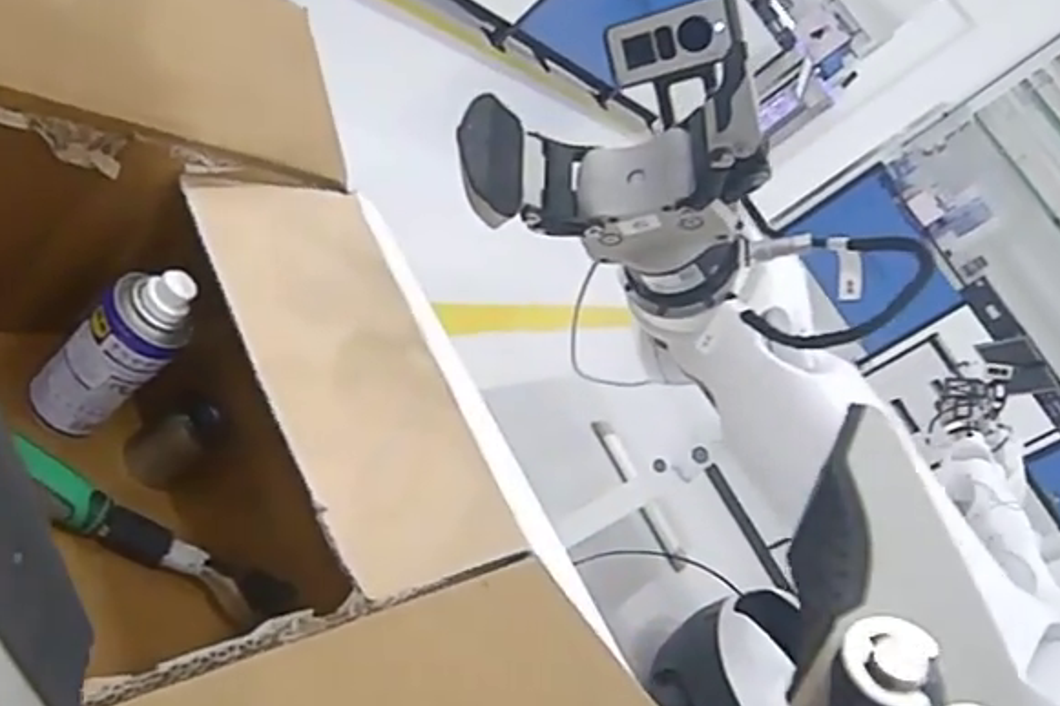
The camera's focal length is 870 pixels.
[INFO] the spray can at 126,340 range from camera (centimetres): 41
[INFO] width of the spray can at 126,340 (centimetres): 4
